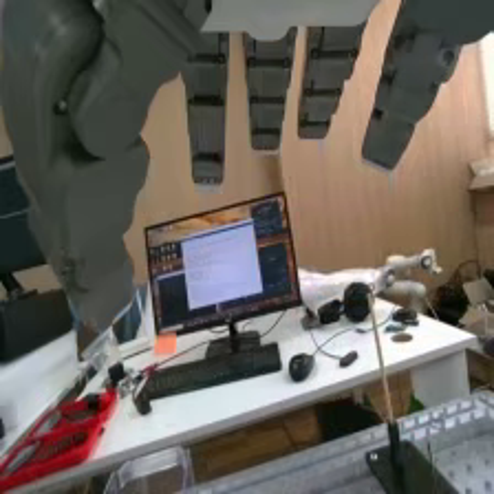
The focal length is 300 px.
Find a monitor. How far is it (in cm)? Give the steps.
Position in the image: (230, 265)
Edge pixels: (150, 280), (294, 257)
Apparent size = sqrt((294 - 150)**2 + (280 - 257)**2) = 146 px
Real size ~ 52.6 cm
Distance = focal length * real size / apparent size = 300 * 52.6 / 146 = 108.1 cm
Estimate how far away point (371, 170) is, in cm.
274.7
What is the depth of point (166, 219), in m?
2.675
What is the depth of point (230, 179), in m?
2.750
